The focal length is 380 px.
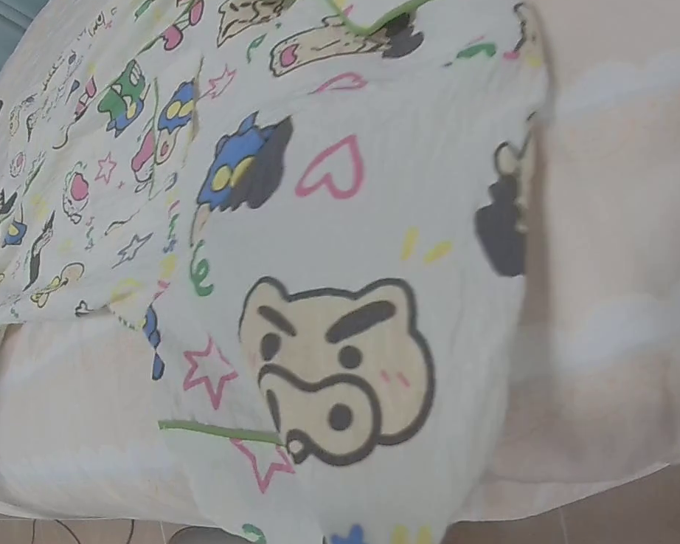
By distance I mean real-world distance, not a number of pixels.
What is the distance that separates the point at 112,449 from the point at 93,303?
0.078 m

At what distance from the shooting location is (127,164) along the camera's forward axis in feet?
0.714

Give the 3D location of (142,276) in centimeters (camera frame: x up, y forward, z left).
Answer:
(0.1, 16.0, 8.6)

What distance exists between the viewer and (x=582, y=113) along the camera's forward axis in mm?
103

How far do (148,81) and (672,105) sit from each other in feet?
0.888

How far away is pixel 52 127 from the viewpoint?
331 mm

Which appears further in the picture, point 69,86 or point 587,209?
point 69,86

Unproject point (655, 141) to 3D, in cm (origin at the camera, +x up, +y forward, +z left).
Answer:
(4.3, 9.1, -9.0)

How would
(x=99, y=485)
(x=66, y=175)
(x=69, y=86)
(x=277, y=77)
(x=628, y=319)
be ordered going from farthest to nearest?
1. (x=69, y=86)
2. (x=66, y=175)
3. (x=99, y=485)
4. (x=277, y=77)
5. (x=628, y=319)

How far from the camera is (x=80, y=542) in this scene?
0.798 meters

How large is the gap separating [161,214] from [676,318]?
0.205 m

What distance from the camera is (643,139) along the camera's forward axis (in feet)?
0.305

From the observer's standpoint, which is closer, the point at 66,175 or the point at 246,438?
the point at 246,438

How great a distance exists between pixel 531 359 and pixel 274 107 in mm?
118

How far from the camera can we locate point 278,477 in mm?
97

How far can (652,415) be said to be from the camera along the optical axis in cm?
8.3

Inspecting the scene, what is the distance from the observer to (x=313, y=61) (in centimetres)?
14.2

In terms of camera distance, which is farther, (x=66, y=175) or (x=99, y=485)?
(x=66, y=175)

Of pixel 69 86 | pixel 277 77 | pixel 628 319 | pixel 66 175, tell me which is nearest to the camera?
pixel 628 319

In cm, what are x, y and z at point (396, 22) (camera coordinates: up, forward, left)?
(9.8, 13.9, -2.0)

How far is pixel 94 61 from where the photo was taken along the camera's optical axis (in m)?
0.297

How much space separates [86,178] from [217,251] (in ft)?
0.619

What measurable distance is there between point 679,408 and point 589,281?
0.152 ft
